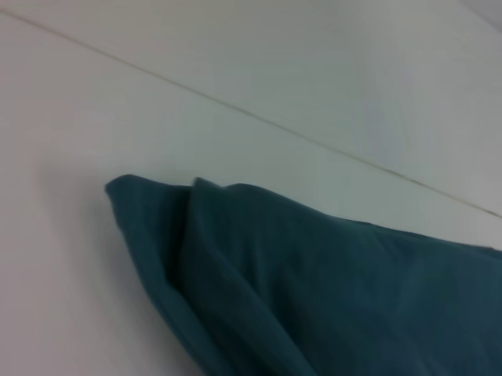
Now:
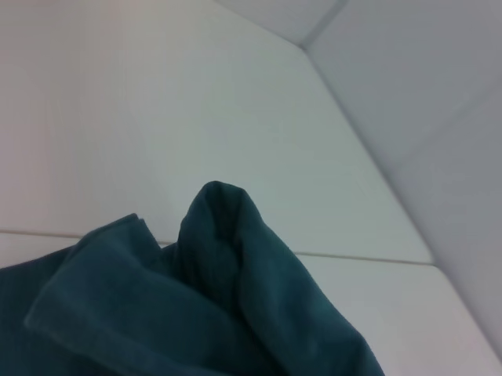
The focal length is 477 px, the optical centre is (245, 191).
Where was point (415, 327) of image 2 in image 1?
out of view
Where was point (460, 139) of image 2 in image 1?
out of view
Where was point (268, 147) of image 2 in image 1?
[498, 120]
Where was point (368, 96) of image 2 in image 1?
out of view
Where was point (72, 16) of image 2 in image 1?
out of view
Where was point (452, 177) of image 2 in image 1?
out of view
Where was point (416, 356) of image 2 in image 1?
out of view
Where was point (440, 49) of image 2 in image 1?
out of view
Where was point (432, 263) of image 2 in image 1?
out of view
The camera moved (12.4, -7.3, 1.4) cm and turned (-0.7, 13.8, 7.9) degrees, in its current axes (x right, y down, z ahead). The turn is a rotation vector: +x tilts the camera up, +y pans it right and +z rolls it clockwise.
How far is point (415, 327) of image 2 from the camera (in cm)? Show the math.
Same point in image 1: out of view, so can't triangulate
Depth ~ 62.2 cm
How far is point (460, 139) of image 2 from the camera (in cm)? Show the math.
Same point in image 1: out of view, so can't triangulate
Depth ~ 83.4 cm
